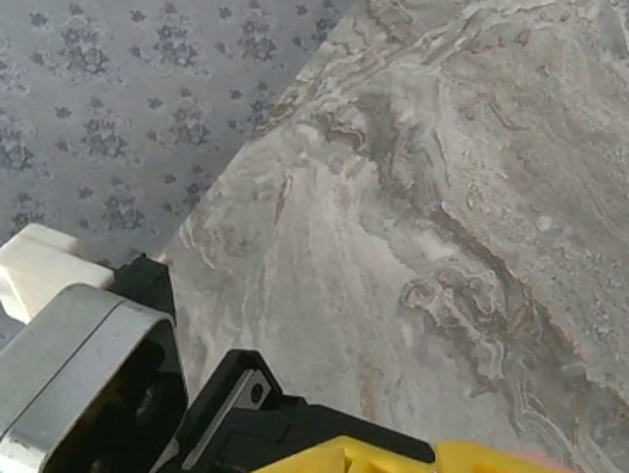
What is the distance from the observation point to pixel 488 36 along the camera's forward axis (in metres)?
0.518

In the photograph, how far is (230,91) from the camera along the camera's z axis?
725 millimetres

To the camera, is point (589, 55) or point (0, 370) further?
point (589, 55)

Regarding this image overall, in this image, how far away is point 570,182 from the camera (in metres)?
0.406

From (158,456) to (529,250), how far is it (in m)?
0.291

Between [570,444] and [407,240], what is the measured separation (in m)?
0.190

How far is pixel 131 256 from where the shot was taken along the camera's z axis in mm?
758

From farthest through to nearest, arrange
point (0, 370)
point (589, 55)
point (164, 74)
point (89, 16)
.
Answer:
point (164, 74)
point (89, 16)
point (589, 55)
point (0, 370)

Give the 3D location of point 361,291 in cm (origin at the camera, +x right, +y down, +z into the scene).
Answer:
(3.5, 4.0, 48.7)

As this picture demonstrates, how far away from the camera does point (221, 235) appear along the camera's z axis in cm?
64.4

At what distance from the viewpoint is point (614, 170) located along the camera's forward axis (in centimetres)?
38.9

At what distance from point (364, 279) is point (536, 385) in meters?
0.162

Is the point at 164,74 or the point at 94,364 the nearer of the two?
the point at 94,364

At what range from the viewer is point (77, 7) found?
0.621m

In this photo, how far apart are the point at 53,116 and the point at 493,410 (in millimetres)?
496

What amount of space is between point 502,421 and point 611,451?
6.4cm

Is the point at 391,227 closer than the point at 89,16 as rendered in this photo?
Yes

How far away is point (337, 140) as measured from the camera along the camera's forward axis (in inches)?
23.21

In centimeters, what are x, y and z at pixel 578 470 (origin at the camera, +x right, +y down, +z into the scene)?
(13.5, 11.9, 32.7)

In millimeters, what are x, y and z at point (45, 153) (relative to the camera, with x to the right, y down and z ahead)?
(-258, -80, 667)

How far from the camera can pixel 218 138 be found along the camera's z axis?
743mm

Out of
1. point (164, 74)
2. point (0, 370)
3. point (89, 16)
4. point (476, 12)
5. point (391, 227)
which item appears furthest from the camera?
point (164, 74)

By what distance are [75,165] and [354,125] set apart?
0.291 metres
